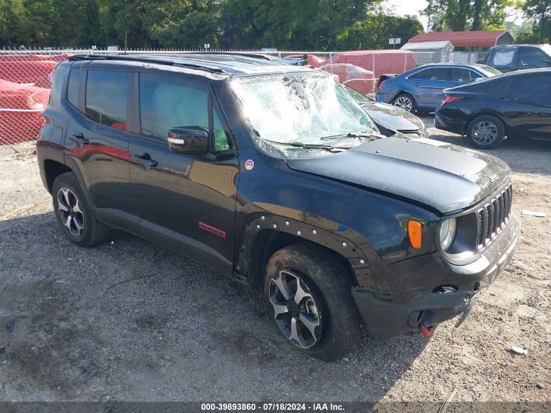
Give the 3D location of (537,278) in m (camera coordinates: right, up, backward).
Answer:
(2.40, -0.66, -4.40)

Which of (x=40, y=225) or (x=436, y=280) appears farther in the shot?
(x=40, y=225)

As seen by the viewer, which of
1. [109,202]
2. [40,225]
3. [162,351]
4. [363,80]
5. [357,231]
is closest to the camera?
[357,231]

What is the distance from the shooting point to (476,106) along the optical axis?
958 cm

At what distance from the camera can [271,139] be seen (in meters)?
3.46

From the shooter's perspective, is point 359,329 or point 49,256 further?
point 49,256

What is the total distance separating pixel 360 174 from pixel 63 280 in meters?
2.95

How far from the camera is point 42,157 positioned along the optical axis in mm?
5111

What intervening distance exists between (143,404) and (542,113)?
28.5 feet

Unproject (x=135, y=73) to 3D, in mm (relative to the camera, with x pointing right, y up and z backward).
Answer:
(-1193, 1134, -4106)

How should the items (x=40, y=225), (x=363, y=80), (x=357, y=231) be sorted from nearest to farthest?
(x=357, y=231), (x=40, y=225), (x=363, y=80)

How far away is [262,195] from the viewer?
3213 mm

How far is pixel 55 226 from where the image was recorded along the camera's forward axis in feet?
18.6

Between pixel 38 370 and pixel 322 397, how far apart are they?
1.89 metres

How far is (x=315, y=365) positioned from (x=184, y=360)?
906 millimetres

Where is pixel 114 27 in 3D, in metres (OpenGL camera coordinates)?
(-15.50, 17.30, -46.45)

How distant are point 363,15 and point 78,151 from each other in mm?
42058

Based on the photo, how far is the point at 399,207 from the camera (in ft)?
9.11

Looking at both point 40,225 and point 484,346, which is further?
point 40,225

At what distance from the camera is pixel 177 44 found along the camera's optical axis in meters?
43.6

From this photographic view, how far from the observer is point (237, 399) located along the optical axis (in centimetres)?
298

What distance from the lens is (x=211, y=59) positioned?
4.30m

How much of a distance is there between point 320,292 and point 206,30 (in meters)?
44.2
